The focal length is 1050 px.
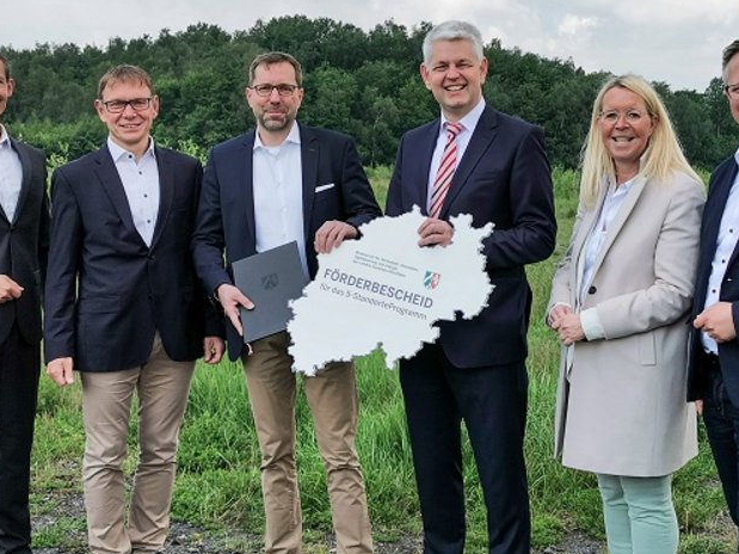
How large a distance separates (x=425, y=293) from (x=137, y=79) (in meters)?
1.52

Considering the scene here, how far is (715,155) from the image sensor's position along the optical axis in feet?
140

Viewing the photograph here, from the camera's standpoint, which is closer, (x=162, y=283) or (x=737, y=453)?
(x=737, y=453)

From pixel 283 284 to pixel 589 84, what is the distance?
160 feet

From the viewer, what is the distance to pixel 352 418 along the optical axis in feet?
14.7

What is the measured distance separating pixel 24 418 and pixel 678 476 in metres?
3.77

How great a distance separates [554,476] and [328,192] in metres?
2.63

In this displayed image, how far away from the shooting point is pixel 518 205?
3.92 metres

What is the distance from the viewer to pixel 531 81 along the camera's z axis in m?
53.3

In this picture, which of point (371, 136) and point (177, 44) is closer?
point (371, 136)

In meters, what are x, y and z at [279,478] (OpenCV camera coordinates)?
(-0.38, 0.86, 4.51)

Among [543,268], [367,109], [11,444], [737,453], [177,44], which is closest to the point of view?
[737,453]

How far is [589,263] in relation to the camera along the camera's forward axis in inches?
144

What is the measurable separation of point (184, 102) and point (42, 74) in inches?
541

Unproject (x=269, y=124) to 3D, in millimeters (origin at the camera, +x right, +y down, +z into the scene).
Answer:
(-410, -624, 4329)

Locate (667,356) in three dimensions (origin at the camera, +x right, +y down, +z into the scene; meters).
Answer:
(1.00, 0.27, 3.46)

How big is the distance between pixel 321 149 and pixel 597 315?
1482mm

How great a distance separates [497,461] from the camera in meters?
3.99

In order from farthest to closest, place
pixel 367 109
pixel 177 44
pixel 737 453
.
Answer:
pixel 177 44
pixel 367 109
pixel 737 453

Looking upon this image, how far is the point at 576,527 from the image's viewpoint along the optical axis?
18.5 feet

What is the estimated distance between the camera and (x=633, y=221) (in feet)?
11.6

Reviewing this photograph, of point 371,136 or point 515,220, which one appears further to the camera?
point 371,136

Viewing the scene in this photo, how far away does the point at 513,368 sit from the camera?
13.1 ft
